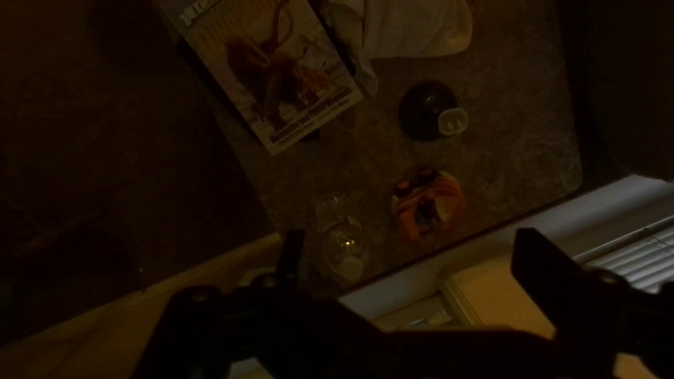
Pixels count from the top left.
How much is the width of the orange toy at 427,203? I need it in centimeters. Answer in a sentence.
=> I'd estimate 11.3 cm.
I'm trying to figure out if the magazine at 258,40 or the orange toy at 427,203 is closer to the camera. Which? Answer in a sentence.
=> The magazine is closest.
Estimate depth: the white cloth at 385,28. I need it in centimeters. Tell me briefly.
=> Roughly 50.9 cm.
